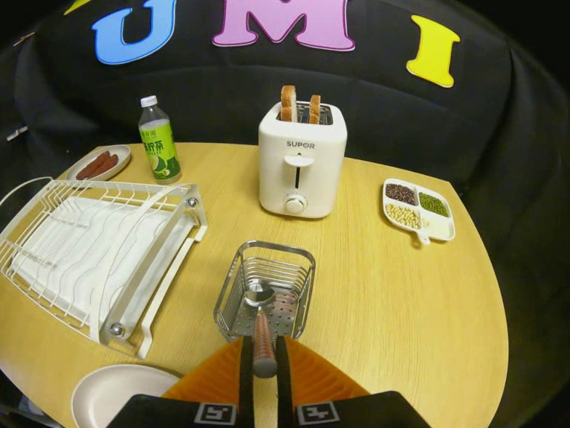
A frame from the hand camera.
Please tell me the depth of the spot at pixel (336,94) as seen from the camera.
543mm.

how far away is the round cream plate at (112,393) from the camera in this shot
132mm.

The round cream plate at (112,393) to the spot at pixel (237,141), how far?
691mm.

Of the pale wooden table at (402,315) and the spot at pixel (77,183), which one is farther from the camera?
The spot at pixel (77,183).

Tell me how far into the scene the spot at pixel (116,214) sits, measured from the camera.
353mm.

